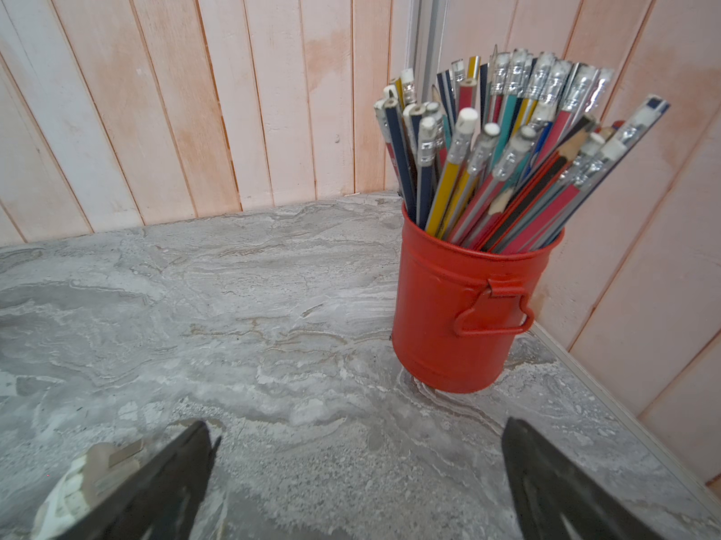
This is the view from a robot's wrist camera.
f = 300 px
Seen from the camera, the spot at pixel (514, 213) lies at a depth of 137 mm.
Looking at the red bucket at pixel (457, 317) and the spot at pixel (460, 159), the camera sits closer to the spot at pixel (460, 159).
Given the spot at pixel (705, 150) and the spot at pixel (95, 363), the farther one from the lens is the spot at pixel (95, 363).
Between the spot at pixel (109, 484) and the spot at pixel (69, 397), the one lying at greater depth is the spot at pixel (69, 397).
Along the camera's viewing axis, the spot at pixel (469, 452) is 195 mm out.
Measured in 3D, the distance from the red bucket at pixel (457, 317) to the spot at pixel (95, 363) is 284 mm.
